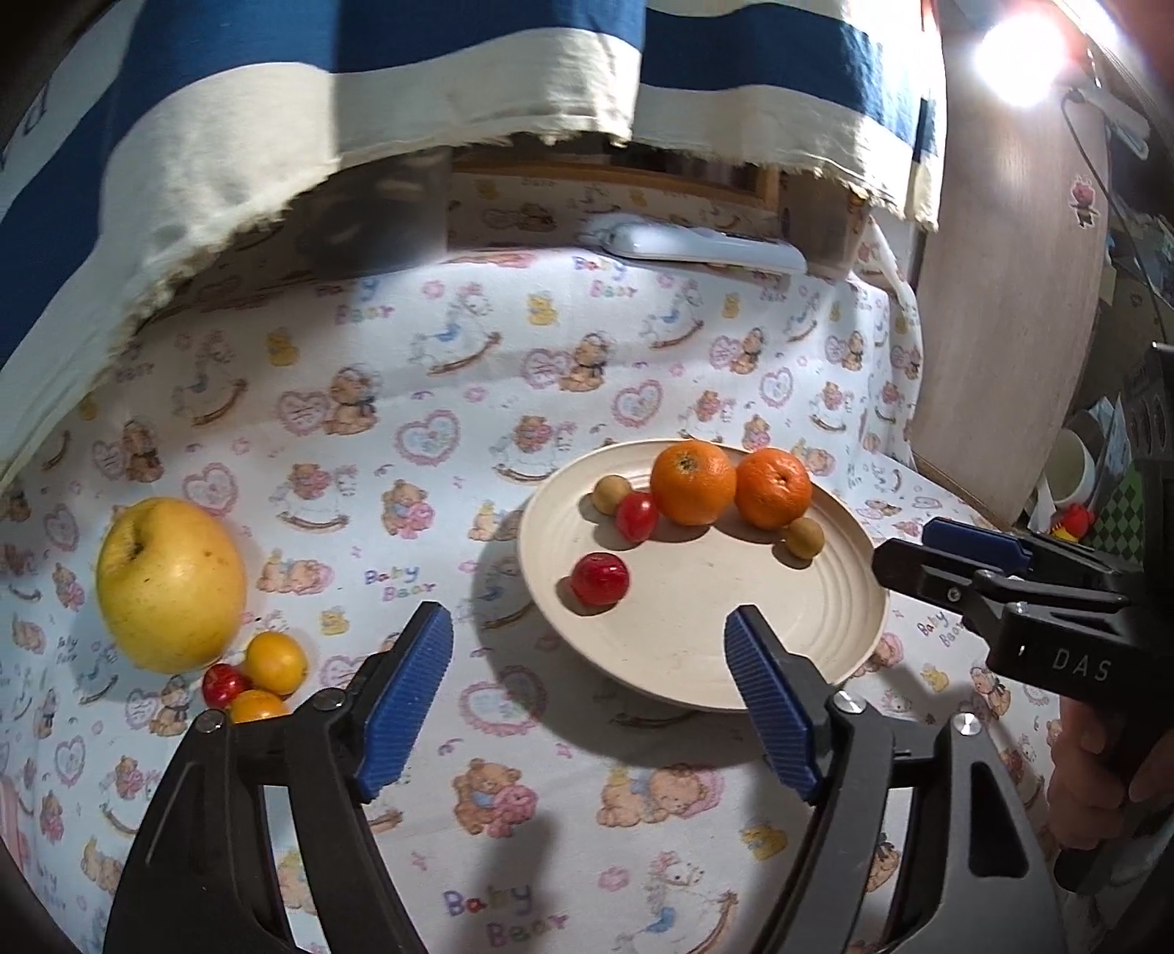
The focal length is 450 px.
Horizontal direction for moving the bear-print cloth seen at <368, 432> to the beige plate seen at <658, 641>? (left/right)
Answer:
Right
Direction check: does moving the bear-print cloth seen at <368, 432> to the red tomato seen at <601, 577> mean going left or right in the image?
Answer:
Right
What vertical direction in the picture is the bear-print cloth seen at <368, 432> from the beige plate seen at <658, 641>, up or down?
Answer:
Up
